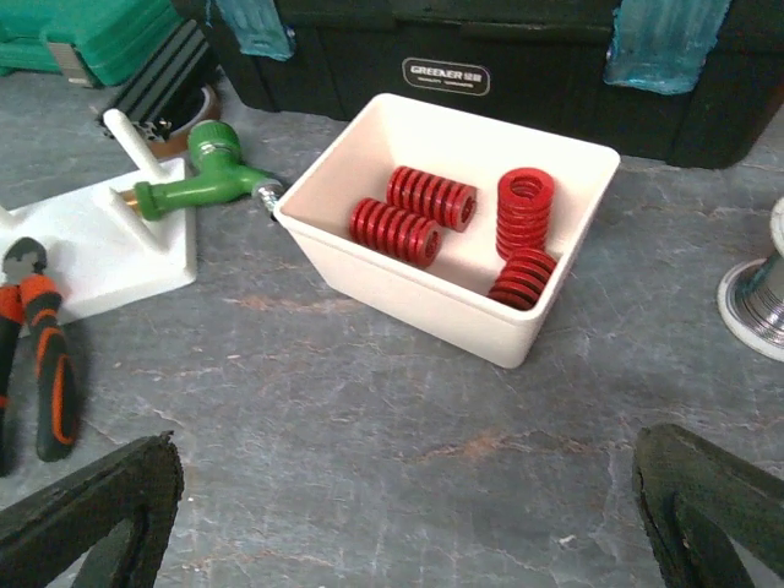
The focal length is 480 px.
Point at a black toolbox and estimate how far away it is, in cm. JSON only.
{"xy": [540, 49], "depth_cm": 27.2}
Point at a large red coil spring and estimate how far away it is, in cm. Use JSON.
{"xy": [393, 232], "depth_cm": 27.8}
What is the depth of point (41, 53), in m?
0.481
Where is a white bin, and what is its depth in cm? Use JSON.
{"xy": [458, 146], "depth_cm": 27.9}
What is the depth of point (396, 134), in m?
0.295
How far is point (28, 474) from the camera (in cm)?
26.5
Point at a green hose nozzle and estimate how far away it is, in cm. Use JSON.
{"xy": [222, 180], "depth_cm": 33.9}
